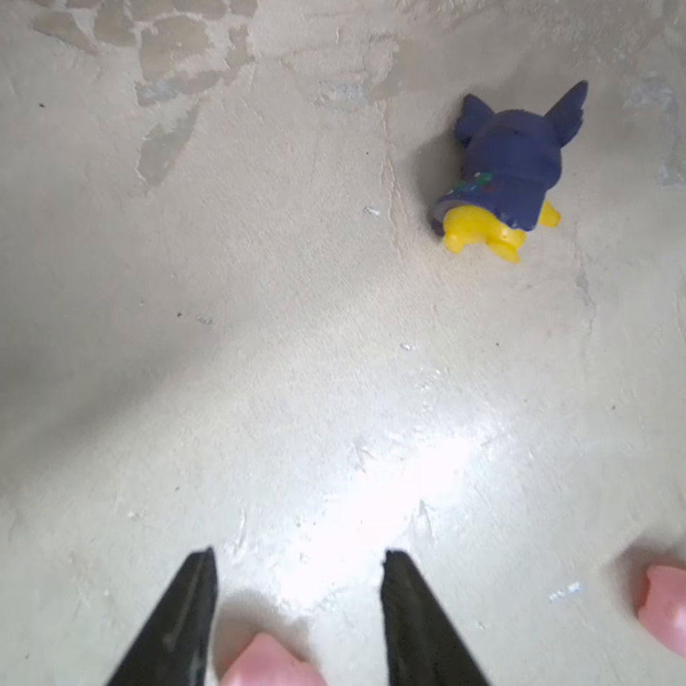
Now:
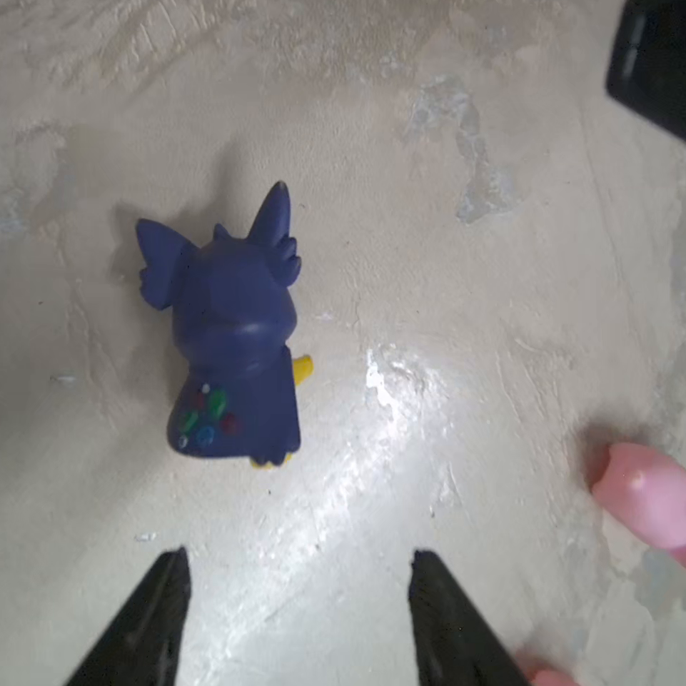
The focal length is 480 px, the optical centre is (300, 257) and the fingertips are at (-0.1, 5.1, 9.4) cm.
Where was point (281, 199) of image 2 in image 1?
[582, 91]
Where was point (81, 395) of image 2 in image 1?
[382, 226]
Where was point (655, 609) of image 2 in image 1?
out of view
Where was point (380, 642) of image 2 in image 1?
[562, 497]
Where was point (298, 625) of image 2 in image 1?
[504, 458]
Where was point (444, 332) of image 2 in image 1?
[637, 264]
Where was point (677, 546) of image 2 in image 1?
out of view
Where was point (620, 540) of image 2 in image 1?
out of view
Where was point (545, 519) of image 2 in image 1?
out of view
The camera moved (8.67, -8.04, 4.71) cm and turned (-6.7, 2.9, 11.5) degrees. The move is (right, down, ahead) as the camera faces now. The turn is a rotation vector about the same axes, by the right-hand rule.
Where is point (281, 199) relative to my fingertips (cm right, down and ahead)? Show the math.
In image 1: (582, 91)
Lens distortion: small
Without the rotation = (582, 91) rotated by (6.7, -2.9, -11.5) degrees = (520, -22)
Disparity in x = 520 - 281 = 239 px
Pixels from centre = 520 - 300 = 220 px
Depth = (focal length * move right - pixels from centre * move ahead) / disparity = (480 * 8.67 - 220 * 4.71) / 239 = (4161.6 - 1036.2) / 239 = 3125.4 / 239 = 13.1 cm
Right of the camera = (x - centre x) * depth / focal length = (281 - 300) * 13.1 / 480 = -0.5 cm
Down from the camera = (y - centre y) * depth / focal length = (199 - 257) * 13.1 / 480 = -1.6 cm
From the fingertips = (right, down, depth) - fingertips = (-0.5, -1.6, 13.1) - (-0.1, 5.1, 9.4) = (-0.4, -6.7, 3.7) cm
Between the fingers? no
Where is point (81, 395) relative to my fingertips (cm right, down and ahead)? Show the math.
In image 1: (382, 226)
Lens distortion: small
Without the rotation = (382, 226) rotated by (6.7, -2.9, -11.5) degrees = (345, 156)
Disparity in x = 345 - 81 = 264 px
Pixels from centre = 345 - 300 = 45 px
Depth = (focal length * move right - pixels from centre * move ahead) / disparity = (480 * 8.67 - 45 * 4.71) / 264 = (4161.6 - 211.95) / 264 = 3949.65 / 264 = 15.0 cm
Right of the camera ~ -6.8 cm
Down from the camera ~ 4.1 cm
From the fingertips = (right, down, depth) - fingertips = (-6.8, 4.1, 15.0) - (-0.1, 5.1, 9.4) = (-6.7, -1.0, 5.6) cm
Between the fingers? no
